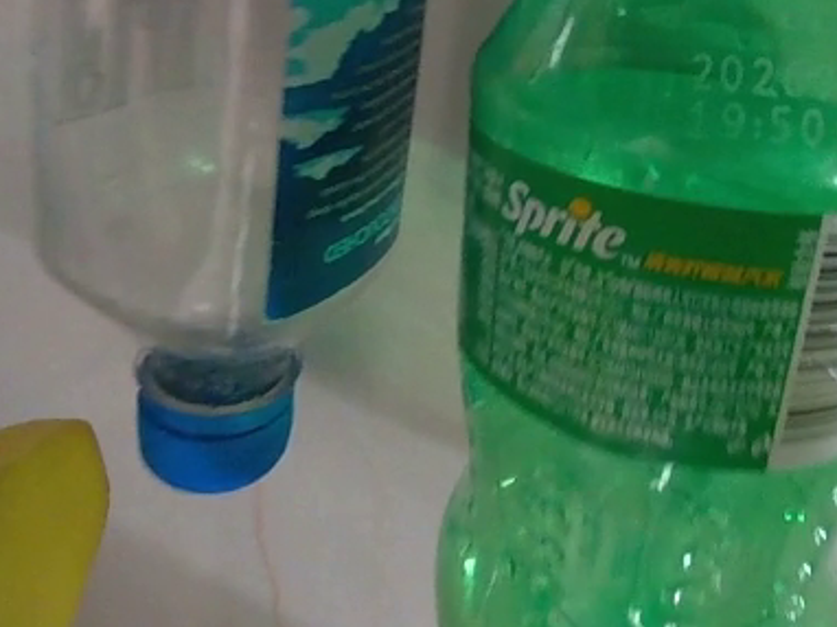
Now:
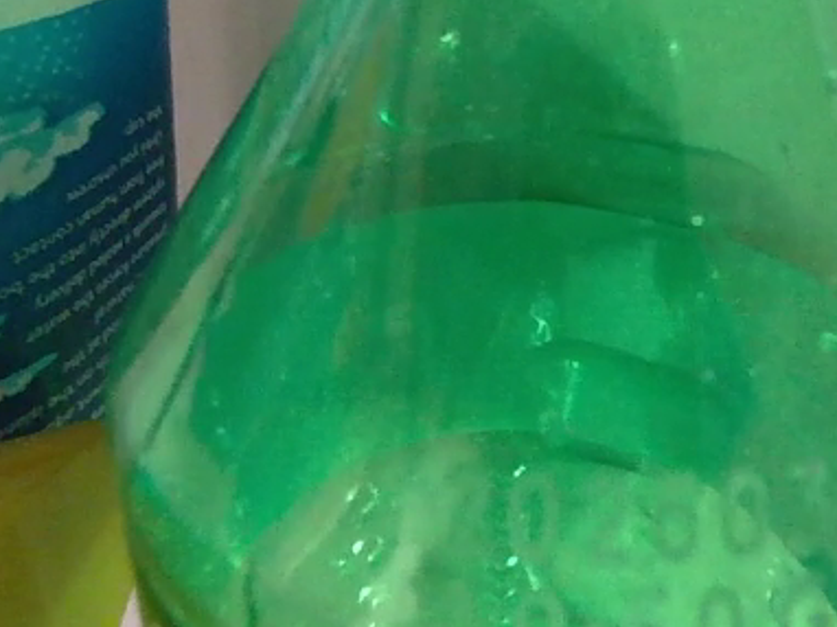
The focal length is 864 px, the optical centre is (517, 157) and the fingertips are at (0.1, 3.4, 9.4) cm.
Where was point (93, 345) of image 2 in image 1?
[378, 150]
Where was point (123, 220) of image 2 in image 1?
[400, 72]
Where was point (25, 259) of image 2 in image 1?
[361, 74]
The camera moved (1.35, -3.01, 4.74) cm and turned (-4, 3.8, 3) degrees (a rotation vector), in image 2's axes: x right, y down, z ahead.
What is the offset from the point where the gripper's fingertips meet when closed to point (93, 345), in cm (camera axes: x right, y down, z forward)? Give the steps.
In image 1: (378, 150)
Lens distortion: small
Corrected for the turn = (378, 150) rotated by (4, -3.8, -3) degrees = (316, 98)
Parallax in y = 98 - 345 = -247 px
Pixels from centre = 98 - 157 = -59 px
Depth = (focal length * move down - pixels from centre * move ahead) / parallax = (864 * (-3.01) - (-59) * 4.74) / (-247) = (-2600.64 - (-279.66)) / (-247) = -2320.98 / (-247) = 9.4 cm
Right of the camera = (x - centre x) * depth / focal length = (93 - 517) * 9.4 / 864 = -4.6 cm
Down from the camera = (y - centre y) * depth / focal length = (345 - 157) * 9.4 / 864 = 2.0 cm
Offset = (right, down, depth) - fingertips = (-4.6, 2.0, 9.4) - (0.1, 3.4, 9.4) = (-4.7, -1.4, 0.0) cm
Between the fingers? maybe
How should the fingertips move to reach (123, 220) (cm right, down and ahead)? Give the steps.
In image 1: (400, 72)
Lens distortion: small
Corrected for the turn = (400, 72) rotated by (4, -3.8, -3) degrees = (334, 17)
Parallax in x = 334 - 123 = 211 px
Pixels from centre = 334 - 517 = -183 px
Depth = (focal length * move right - pixels from centre * move ahead) / parallax = (864 * 1.35 - (-183) * 4.74) / 211 = (1166.4 - (-867.42)) / 211 = 2033.82 / 211 = 9.6 cm
Right of the camera = (x - centre x) * depth / focal length = (123 - 517) * 9.6 / 864 = -4.4 cm
Down from the camera = (y - centre y) * depth / focal length = (220 - 157) * 9.6 / 864 = 0.7 cm
Offset = (right, down, depth) - fingertips = (-4.4, 0.7, 9.6) - (0.1, 3.4, 9.4) = (-4.5, -2.7, 0.2) cm
Between the fingers? no
